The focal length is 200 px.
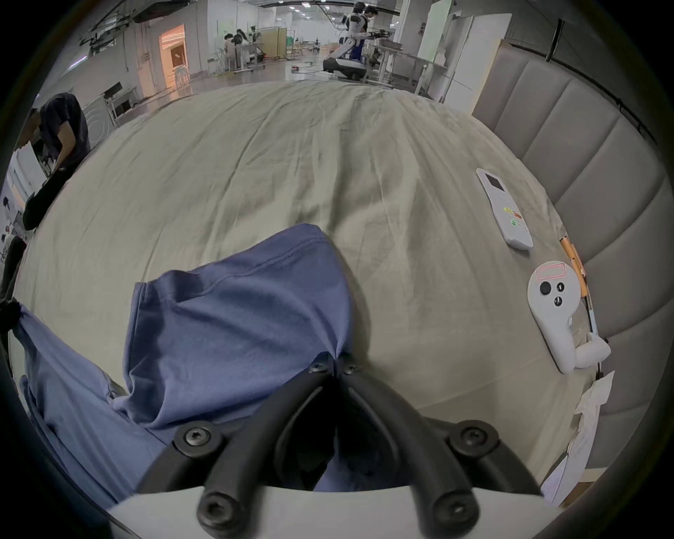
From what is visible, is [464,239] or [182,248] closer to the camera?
[182,248]

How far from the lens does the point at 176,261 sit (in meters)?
0.123

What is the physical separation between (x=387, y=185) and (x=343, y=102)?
0.274 m

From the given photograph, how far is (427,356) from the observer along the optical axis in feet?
0.377

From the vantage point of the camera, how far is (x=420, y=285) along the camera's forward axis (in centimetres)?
13.7

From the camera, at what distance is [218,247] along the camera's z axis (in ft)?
0.437

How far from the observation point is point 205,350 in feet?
0.330

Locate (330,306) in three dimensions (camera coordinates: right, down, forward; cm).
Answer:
(-0.4, 2.2, 11.6)

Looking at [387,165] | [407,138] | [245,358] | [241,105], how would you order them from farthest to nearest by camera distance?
[241,105] → [407,138] → [387,165] → [245,358]

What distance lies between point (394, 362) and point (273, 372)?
7.2 centimetres

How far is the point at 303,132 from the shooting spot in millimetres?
220

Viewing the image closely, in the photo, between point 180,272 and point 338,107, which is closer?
point 180,272

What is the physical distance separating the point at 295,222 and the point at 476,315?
161 mm

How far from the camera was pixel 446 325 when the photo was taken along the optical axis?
12.6 centimetres

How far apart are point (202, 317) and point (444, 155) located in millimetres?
346

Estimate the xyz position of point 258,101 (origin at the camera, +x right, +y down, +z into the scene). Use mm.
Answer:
(-158, -336, 284)

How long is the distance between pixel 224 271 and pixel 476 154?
42.6 cm

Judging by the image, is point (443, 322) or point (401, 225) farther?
point (401, 225)

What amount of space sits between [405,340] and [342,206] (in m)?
0.115

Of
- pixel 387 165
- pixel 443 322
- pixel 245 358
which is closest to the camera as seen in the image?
pixel 245 358

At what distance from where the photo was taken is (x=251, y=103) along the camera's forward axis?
0.922ft

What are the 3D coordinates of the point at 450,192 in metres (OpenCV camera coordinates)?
(0.131, -0.089, 0.195)

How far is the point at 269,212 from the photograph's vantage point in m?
0.152
